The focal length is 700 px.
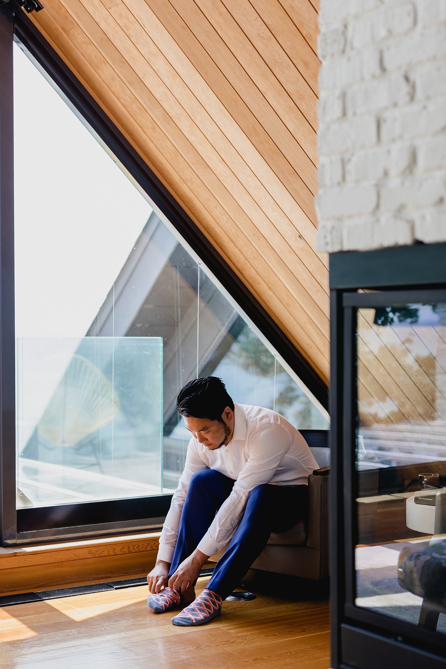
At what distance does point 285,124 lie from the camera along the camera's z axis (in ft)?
8.49

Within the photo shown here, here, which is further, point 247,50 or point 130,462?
point 130,462

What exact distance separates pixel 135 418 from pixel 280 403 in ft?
2.75

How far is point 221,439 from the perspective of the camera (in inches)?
108

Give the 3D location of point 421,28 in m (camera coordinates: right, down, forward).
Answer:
(0.42, -0.65, 1.49)

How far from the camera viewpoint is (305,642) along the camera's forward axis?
230 cm

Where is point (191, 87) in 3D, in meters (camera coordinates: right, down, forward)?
(-0.13, -0.98, 2.78)

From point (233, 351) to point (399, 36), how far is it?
2.45 meters

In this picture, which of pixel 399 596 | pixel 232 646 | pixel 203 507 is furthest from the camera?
pixel 203 507

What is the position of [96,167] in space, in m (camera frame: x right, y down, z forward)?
(-0.63, -0.83, 3.48)

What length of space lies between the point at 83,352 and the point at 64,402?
26cm

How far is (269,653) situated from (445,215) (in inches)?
58.7

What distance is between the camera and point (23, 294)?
3285 mm

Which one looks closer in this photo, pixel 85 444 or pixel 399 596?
pixel 399 596

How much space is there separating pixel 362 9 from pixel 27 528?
259cm

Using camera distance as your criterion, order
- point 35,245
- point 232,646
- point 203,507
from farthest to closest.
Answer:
point 35,245 > point 203,507 > point 232,646

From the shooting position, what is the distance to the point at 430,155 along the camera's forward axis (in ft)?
4.85

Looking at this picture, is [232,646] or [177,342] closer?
[232,646]

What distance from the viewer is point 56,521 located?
3.29 metres

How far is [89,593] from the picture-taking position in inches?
114

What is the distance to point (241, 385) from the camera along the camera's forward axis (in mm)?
3859

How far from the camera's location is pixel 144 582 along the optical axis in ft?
10.00

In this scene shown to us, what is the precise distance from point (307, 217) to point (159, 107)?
2.69 feet
